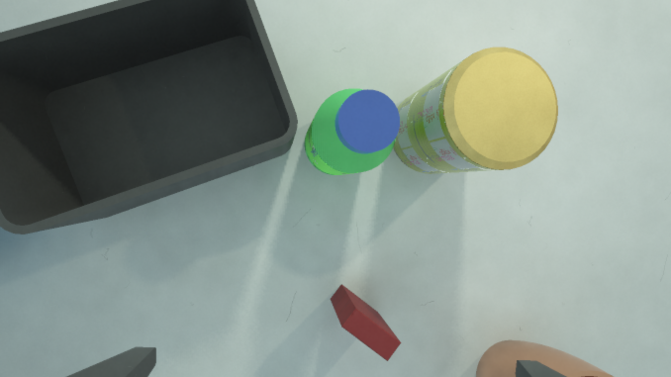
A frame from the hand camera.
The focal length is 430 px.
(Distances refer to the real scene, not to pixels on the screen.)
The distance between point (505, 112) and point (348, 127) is 8.6 cm.
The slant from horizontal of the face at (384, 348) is 0°.
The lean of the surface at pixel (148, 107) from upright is 90°.
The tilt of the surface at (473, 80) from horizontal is 0°.
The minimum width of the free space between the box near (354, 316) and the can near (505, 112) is 10.4 cm.
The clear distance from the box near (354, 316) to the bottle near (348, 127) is 8.4 cm.
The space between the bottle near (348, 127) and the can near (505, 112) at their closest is 1.9 cm.
